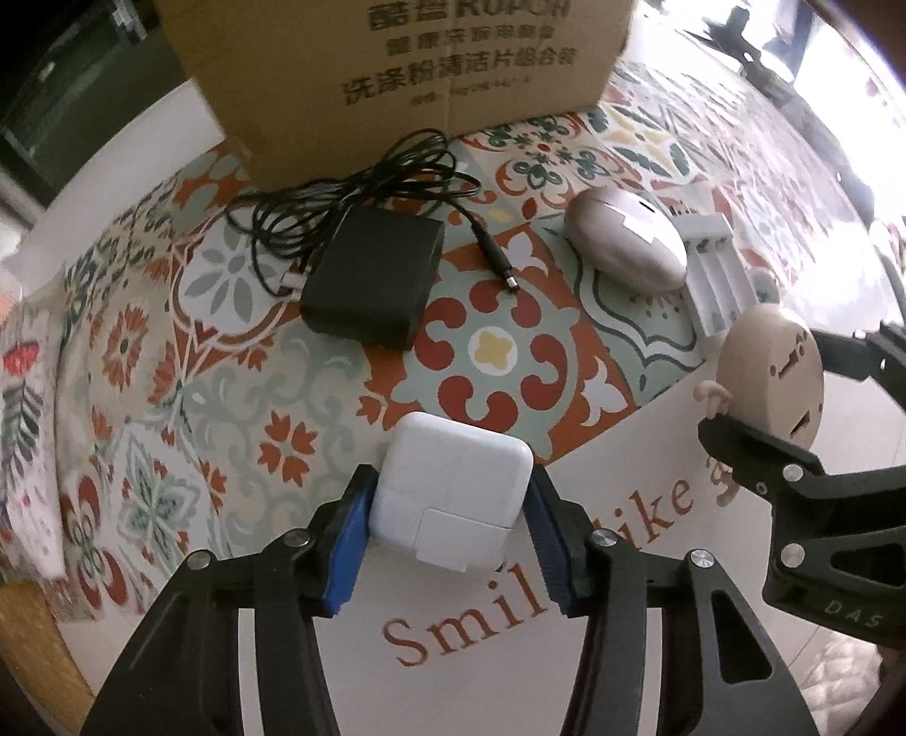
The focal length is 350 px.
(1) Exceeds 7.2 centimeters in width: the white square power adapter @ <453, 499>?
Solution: No
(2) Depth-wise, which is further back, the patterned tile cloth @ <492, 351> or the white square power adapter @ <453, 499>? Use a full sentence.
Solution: Of the patterned tile cloth @ <492, 351> and the white square power adapter @ <453, 499>, the one sitting further away is the patterned tile cloth.
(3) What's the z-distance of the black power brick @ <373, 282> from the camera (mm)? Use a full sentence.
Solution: The z-distance from the camera to the black power brick @ <373, 282> is 115 millimeters.
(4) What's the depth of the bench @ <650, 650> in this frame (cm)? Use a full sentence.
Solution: The distance between the lens and the bench @ <650, 650> is 10.9 centimeters.
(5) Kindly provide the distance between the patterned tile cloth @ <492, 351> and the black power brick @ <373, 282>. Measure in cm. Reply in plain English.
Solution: Straight-line distance, the patterned tile cloth @ <492, 351> to the black power brick @ <373, 282>: 5.4 centimeters.
